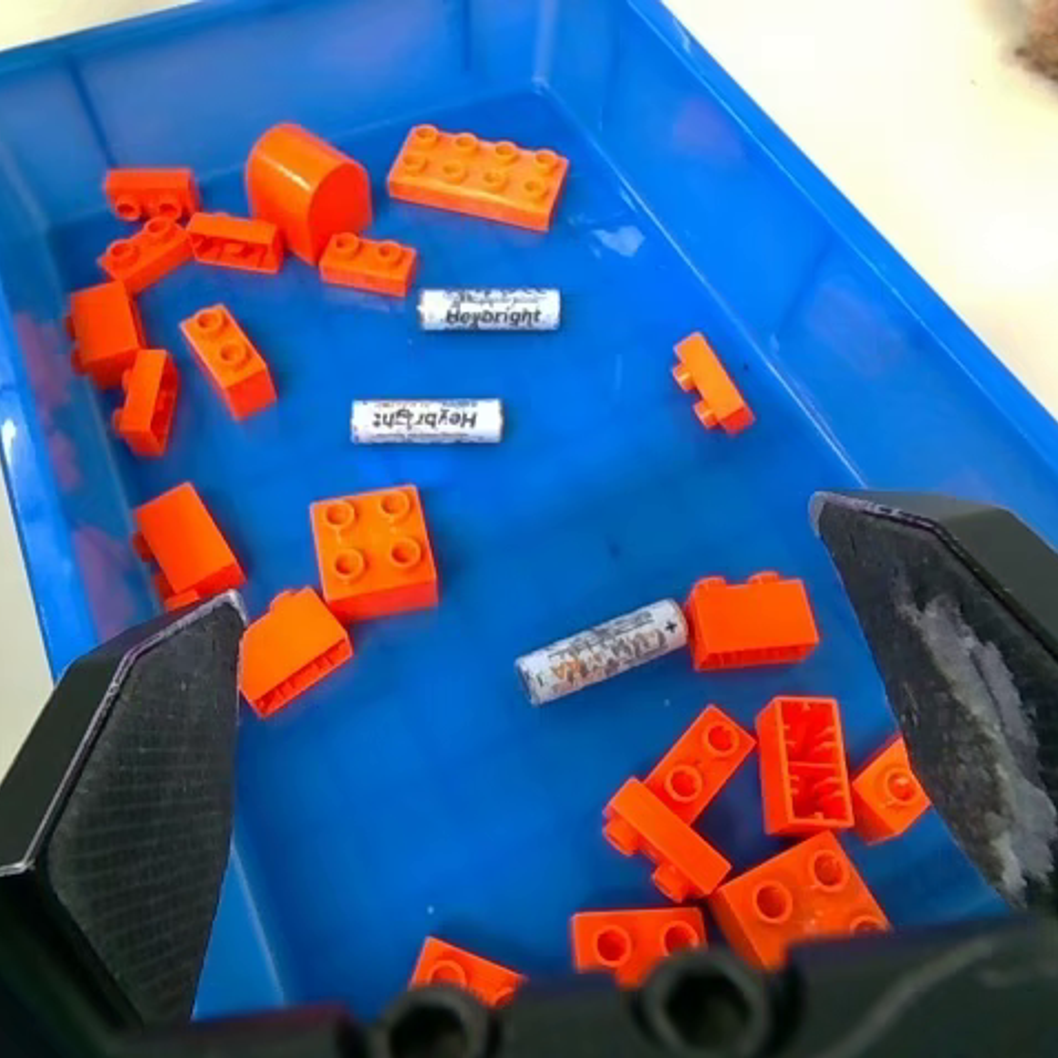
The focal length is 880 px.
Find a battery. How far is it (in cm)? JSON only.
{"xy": [605, 651], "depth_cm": 22.1}
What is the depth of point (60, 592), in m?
0.179
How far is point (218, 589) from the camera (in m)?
0.232
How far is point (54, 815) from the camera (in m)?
0.062
